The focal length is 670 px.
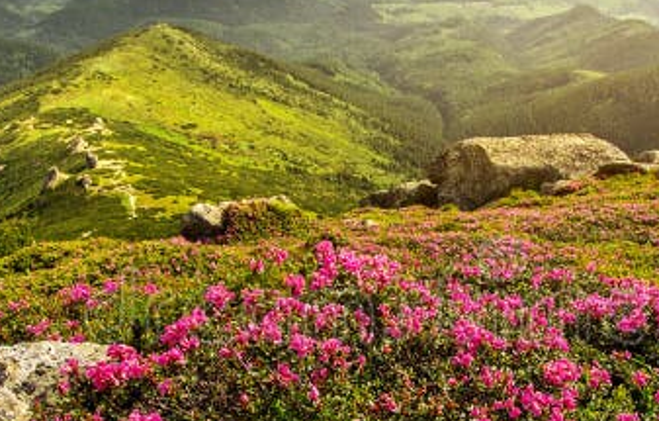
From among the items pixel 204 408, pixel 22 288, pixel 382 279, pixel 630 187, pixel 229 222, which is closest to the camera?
pixel 204 408

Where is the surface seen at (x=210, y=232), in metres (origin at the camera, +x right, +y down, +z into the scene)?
(-5.55, 1.19, 32.41)

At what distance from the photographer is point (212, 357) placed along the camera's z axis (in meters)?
8.53

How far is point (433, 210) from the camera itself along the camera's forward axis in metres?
54.1

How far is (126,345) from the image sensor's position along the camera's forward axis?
9.25 metres

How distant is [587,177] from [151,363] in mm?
55430

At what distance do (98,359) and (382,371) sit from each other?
12.1ft

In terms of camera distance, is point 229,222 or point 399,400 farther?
point 229,222

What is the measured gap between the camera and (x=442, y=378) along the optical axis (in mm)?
8395

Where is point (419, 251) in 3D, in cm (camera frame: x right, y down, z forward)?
(271, 128, 1955)

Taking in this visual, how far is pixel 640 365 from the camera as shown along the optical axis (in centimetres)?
950

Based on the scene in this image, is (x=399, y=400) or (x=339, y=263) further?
(x=339, y=263)

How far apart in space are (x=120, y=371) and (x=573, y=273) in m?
9.64

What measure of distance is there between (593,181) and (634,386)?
48926mm

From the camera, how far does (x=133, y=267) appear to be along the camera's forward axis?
1625cm

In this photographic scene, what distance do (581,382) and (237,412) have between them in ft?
15.2

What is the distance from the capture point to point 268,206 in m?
33.8

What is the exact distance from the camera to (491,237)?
2061 cm

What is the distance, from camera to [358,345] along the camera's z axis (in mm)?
9237

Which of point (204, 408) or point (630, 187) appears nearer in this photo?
point (204, 408)

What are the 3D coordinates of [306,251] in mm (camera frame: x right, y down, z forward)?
(-462, 957, 14617)

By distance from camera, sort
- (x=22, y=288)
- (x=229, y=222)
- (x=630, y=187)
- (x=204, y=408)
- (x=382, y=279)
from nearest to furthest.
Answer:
(x=204, y=408) → (x=382, y=279) → (x=22, y=288) → (x=229, y=222) → (x=630, y=187)

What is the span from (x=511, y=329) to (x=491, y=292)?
7.83 feet
